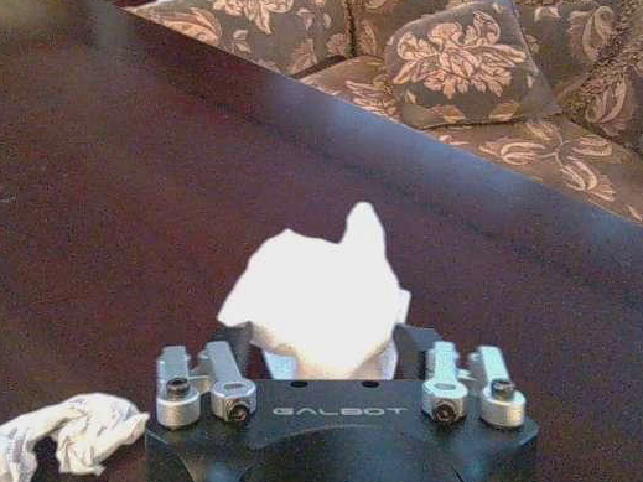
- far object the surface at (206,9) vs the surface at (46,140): the surface at (206,9)
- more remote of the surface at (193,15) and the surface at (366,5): the surface at (366,5)
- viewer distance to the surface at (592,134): 1118 millimeters
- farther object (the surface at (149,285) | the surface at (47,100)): the surface at (47,100)
